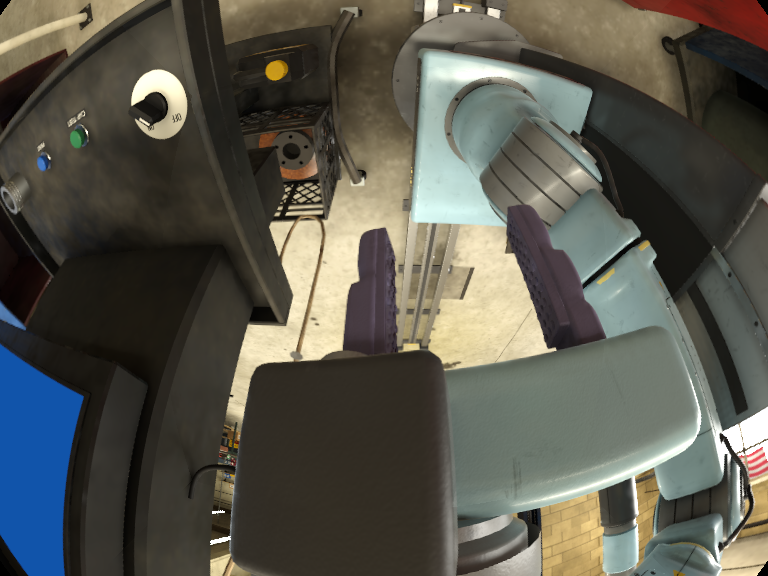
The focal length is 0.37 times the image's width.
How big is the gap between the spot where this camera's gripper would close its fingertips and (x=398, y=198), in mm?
1136

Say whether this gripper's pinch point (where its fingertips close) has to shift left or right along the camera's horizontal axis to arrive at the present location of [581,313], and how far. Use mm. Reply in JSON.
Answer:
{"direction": "right", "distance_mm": 52}

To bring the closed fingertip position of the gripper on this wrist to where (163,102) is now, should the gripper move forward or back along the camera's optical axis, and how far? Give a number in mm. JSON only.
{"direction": "forward", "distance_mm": 43}

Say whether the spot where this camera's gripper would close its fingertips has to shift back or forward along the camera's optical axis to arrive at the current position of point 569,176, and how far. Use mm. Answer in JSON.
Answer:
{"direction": "forward", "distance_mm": 90}

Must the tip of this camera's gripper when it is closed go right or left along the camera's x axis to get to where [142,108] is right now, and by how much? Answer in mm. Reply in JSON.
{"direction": "left", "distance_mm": 213}

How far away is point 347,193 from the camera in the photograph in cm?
116.9

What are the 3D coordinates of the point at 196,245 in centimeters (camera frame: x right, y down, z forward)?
(-24.5, -5.6, 31.2)

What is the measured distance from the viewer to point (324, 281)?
163.1cm

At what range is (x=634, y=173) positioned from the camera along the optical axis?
0.262 metres

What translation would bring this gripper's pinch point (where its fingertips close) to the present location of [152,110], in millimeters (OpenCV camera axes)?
(-207, -136, 38)

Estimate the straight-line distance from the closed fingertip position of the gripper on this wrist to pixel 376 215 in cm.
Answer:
118.9

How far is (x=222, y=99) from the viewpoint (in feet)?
0.599

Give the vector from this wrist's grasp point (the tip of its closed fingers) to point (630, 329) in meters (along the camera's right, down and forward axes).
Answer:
(0.203, 0.055, 0.056)

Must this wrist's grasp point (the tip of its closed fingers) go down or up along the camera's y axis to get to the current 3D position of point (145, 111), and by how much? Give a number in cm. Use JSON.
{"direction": "up", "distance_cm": 13.3}

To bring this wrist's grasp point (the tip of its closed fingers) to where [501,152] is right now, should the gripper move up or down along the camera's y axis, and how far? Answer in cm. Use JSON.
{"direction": "up", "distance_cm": 12.2}

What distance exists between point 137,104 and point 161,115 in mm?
28

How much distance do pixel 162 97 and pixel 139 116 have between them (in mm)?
28

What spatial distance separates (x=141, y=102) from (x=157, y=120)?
0.090ft

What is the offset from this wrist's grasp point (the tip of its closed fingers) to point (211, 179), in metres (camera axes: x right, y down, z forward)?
(-0.182, -0.092, 0.124)

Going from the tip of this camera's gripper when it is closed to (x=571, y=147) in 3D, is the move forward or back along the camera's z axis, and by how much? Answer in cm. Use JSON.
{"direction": "forward", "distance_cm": 8.1}
